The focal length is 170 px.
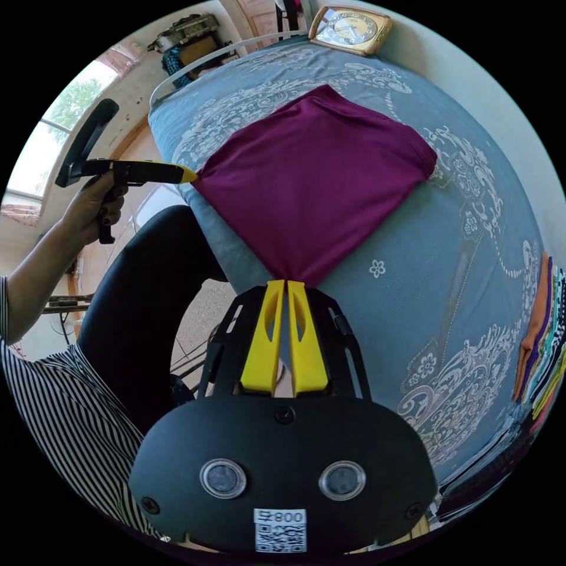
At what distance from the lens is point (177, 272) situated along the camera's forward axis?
0.350m

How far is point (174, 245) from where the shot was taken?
333 millimetres

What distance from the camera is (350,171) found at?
28.2 centimetres

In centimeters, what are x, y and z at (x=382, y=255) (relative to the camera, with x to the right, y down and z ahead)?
(18.8, -6.7, 28.7)

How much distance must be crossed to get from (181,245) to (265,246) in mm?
220

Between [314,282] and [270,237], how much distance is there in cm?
11.8

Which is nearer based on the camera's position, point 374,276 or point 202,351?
point 374,276

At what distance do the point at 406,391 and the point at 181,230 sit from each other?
0.648 m

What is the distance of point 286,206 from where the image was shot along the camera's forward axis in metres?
0.299

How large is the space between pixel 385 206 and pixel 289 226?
0.200 m

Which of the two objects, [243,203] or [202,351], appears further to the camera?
[202,351]

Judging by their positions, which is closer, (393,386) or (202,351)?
(393,386)

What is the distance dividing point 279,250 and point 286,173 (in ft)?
0.557

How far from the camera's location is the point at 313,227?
0.966 feet

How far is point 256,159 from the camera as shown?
29.6 centimetres

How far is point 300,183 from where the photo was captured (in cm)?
29.5

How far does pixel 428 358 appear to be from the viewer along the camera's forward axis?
0.267 meters

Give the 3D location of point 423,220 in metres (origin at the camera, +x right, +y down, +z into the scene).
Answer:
(0.306, -0.155, 0.272)

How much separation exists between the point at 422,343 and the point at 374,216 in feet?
0.929

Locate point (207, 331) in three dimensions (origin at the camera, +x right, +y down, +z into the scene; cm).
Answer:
(-64.7, 34.1, 125.4)

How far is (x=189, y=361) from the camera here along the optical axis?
1.273 m
